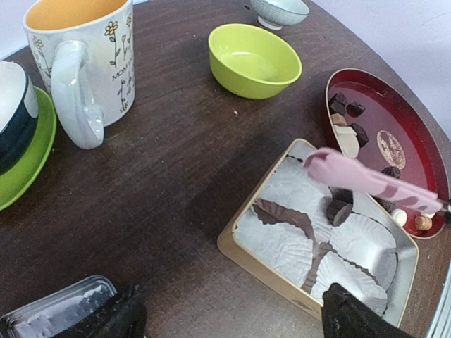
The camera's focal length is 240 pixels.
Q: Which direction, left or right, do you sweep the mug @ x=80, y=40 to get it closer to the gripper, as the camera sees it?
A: Right
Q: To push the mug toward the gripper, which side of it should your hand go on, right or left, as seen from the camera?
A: Left
